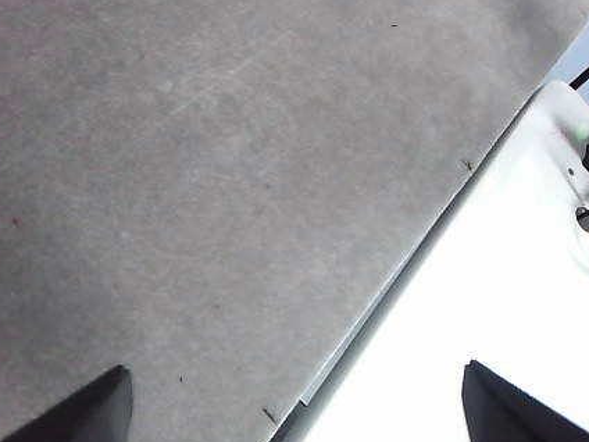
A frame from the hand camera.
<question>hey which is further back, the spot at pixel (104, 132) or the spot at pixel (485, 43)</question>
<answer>the spot at pixel (485, 43)</answer>
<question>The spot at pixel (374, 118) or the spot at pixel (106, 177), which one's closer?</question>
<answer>the spot at pixel (106, 177)</answer>
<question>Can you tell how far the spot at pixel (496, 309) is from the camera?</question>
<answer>38.7 cm</answer>
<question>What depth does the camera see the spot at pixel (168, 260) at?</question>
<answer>29.5 cm</answer>
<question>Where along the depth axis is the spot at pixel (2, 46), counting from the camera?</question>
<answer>29.0 cm</answer>
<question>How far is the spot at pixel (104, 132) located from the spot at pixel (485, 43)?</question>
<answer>30.4 cm</answer>
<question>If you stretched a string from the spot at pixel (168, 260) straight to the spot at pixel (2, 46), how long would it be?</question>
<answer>12.3 cm</answer>
